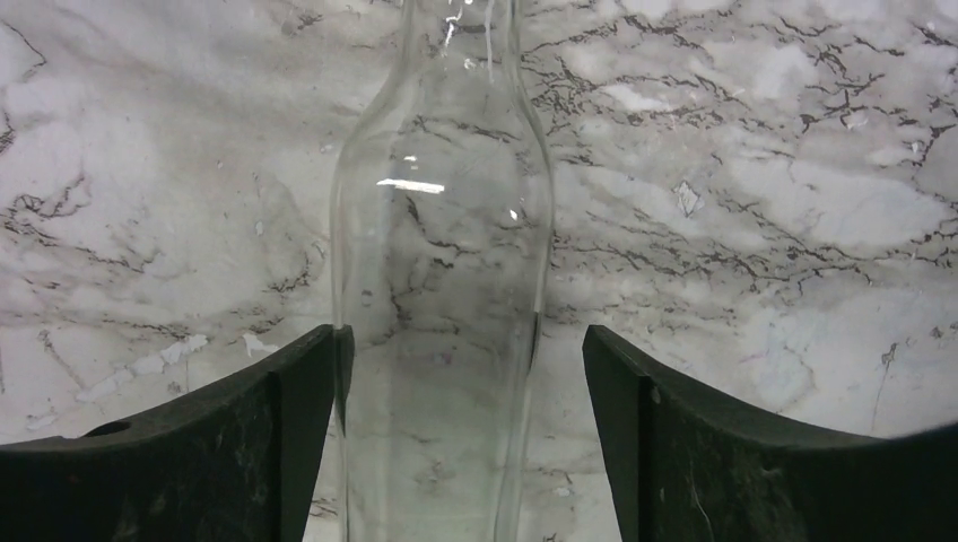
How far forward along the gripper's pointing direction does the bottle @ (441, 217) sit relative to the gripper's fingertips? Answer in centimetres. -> Approximately 3.8 centimetres.
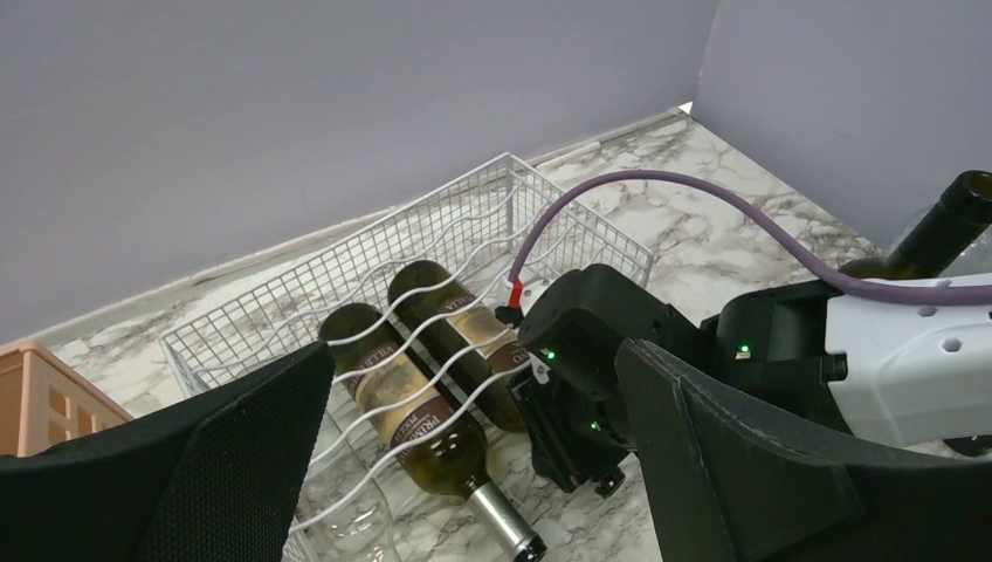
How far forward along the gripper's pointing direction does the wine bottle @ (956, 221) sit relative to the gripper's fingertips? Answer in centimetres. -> Approximately 13.5 centimetres.
